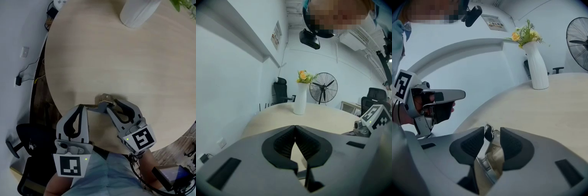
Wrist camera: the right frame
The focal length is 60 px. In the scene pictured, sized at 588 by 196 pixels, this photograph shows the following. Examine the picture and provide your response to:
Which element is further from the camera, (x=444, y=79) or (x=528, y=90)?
(x=444, y=79)

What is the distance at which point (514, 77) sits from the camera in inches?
41.15

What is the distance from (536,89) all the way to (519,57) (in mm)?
1147

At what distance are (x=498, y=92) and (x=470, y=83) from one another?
0.481 meters

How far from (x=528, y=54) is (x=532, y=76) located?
0.116 meters

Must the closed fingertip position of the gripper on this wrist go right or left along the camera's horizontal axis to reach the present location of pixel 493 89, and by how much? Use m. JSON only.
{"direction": "right", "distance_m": 0.070}

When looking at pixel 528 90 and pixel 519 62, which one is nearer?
pixel 528 90

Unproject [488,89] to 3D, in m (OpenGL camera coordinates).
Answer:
(-0.033, 0.140, -0.890)

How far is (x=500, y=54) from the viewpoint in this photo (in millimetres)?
913

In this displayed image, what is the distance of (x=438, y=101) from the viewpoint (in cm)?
12.0

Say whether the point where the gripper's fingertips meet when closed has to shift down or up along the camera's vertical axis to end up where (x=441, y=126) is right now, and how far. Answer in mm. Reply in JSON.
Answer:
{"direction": "down", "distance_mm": 355}

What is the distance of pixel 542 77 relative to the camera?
21.1 cm

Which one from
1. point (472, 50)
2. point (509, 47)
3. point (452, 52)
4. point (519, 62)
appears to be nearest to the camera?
point (452, 52)

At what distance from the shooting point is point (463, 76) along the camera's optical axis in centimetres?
72.6

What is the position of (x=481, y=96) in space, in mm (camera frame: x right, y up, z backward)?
(-135, 20, -857)

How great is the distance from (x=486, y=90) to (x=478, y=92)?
4.87 inches

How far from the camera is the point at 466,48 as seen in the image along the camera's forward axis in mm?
671

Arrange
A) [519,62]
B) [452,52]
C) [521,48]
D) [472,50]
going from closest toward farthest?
[521,48], [452,52], [472,50], [519,62]

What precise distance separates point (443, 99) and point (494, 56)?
41.69 inches

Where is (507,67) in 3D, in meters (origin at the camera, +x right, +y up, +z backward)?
(0.338, 0.584, -1.001)

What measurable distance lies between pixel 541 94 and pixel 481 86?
747 millimetres

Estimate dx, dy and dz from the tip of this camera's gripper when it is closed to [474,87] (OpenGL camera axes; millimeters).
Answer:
(-223, 209, -694)

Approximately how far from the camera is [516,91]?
379 mm

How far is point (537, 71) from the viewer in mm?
217

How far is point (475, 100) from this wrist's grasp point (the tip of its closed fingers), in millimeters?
753

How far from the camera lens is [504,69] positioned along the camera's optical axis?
0.974m

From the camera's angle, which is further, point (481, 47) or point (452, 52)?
point (481, 47)
